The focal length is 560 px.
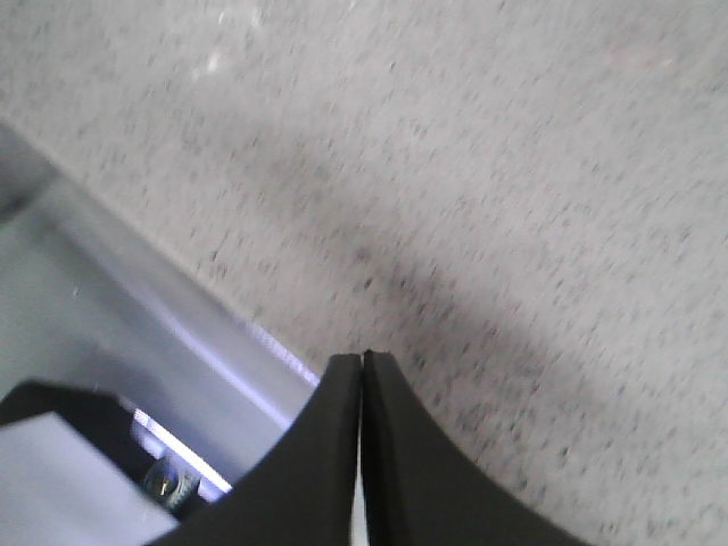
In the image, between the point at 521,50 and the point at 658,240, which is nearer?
the point at 658,240

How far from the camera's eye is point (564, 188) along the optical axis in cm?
26.1

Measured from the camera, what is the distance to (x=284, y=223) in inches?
9.63

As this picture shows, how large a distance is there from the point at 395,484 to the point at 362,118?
222 millimetres

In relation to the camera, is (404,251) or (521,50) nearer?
(404,251)

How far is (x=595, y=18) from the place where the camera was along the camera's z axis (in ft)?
0.997

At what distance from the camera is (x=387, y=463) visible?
0.246ft

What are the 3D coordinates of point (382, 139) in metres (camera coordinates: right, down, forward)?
(0.011, -0.057, 0.266)

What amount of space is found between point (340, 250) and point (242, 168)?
6.0cm

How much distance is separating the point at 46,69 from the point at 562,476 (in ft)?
0.949

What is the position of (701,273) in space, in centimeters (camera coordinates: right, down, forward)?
(14.9, 0.6, 24.7)

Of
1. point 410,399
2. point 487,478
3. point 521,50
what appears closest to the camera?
point 487,478

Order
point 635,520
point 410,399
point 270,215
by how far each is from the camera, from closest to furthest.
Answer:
point 410,399, point 635,520, point 270,215

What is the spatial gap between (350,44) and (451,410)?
7.31 inches

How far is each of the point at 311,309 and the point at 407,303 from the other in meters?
0.040

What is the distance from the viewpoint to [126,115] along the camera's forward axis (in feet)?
0.861

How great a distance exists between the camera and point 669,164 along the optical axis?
270 millimetres

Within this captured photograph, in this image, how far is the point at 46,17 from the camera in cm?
28.1

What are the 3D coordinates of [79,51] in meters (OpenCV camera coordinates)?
(-0.137, -0.101, 0.275)

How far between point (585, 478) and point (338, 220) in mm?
141

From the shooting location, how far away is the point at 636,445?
0.216 metres

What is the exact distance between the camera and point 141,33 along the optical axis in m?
0.281

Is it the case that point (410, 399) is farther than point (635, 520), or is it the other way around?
point (635, 520)
